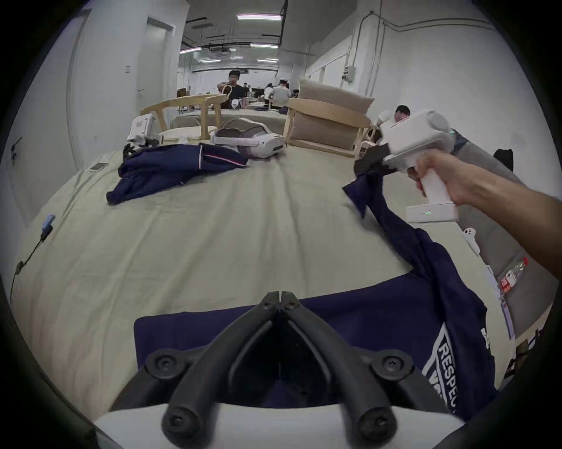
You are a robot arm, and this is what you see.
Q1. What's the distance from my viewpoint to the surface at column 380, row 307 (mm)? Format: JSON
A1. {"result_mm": 180}

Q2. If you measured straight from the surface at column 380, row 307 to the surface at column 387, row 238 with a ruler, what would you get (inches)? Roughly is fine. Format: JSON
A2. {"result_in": 7}

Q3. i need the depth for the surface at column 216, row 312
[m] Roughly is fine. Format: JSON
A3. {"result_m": 0.16}

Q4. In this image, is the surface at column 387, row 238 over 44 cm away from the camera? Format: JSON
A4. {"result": false}

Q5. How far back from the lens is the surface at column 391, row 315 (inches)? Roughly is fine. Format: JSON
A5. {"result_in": 7}

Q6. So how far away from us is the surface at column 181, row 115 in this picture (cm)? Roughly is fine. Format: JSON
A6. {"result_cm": 132}

